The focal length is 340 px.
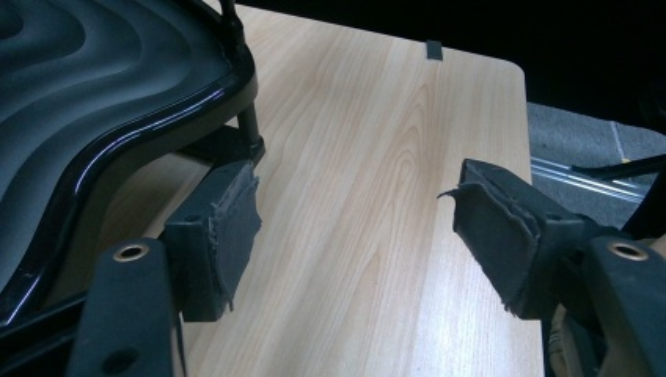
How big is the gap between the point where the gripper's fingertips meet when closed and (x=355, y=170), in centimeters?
20.8

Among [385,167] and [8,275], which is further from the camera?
[385,167]

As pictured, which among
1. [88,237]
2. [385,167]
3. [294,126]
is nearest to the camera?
[88,237]

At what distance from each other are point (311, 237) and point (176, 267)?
0.197m

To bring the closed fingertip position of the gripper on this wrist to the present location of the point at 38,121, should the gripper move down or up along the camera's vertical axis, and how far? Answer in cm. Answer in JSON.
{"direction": "up", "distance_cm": 3.0}

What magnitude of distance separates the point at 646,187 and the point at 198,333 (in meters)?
1.403

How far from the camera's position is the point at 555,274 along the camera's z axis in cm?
7.0

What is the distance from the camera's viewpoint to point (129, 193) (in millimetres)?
283

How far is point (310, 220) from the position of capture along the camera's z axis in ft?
0.912

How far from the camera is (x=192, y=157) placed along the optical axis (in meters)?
0.312

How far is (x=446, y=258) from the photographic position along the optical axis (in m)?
0.264

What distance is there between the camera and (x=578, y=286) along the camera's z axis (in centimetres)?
6.4

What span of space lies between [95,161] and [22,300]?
0.067 metres

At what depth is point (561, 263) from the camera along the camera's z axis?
69 mm

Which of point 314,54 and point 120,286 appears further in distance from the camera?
point 314,54

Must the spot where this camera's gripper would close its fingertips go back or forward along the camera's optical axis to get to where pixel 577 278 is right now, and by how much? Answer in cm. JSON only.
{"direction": "back", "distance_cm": 4.3}

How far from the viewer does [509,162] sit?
33.2 cm

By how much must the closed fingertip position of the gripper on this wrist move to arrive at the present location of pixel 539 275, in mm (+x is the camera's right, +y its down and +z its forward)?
(38, 23, -38)

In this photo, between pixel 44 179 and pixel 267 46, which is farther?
pixel 267 46

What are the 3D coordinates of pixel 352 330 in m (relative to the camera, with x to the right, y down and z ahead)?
(0.013, 0.094, 0.226)

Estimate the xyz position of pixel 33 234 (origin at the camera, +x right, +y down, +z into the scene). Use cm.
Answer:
(-12.1, 1.9, 13.7)

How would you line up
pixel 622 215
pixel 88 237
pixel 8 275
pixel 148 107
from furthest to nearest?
pixel 622 215, pixel 148 107, pixel 88 237, pixel 8 275

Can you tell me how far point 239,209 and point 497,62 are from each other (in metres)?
0.460

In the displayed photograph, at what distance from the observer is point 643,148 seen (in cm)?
124.5

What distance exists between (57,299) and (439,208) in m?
0.257

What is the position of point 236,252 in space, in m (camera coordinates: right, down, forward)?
(-0.025, 0.016, 0.088)

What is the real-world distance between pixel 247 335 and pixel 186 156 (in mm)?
175
